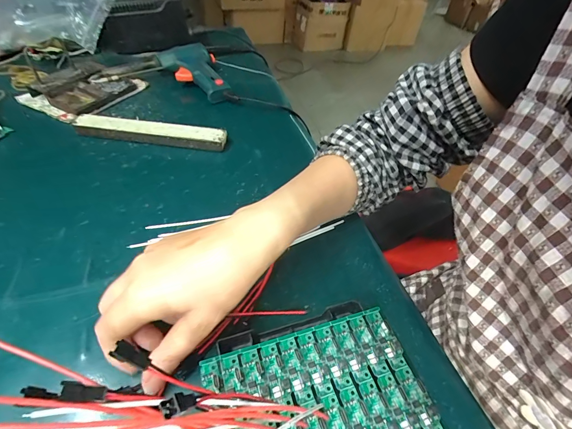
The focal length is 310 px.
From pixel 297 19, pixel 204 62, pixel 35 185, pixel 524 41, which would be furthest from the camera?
pixel 297 19

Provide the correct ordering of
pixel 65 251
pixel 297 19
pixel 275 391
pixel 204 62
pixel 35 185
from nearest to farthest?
pixel 275 391 → pixel 65 251 → pixel 35 185 → pixel 204 62 → pixel 297 19

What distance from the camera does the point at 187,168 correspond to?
39.6 cm

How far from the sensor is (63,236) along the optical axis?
0.308 meters

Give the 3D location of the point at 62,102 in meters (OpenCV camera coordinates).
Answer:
(-0.329, -0.164, 0.460)

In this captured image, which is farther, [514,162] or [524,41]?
[524,41]

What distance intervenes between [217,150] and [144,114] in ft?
0.478

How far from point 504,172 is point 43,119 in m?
0.556

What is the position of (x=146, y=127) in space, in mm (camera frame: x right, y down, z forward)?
(-187, -117, 419)

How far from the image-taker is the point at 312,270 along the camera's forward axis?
30.3cm

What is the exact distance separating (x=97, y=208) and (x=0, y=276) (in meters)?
0.100

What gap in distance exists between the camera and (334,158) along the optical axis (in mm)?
307

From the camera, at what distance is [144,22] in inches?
22.57

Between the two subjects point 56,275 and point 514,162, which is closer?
point 514,162

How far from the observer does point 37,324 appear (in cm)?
25.0

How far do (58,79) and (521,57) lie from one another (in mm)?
585

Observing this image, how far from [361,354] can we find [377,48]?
2703 millimetres

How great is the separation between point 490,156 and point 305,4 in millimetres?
2548

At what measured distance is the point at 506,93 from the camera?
0.884 ft

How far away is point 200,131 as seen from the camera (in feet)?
1.373

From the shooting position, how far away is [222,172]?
39.4 centimetres

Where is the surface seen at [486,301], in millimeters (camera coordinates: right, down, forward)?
(152, 66, 237)

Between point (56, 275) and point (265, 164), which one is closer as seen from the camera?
point (56, 275)
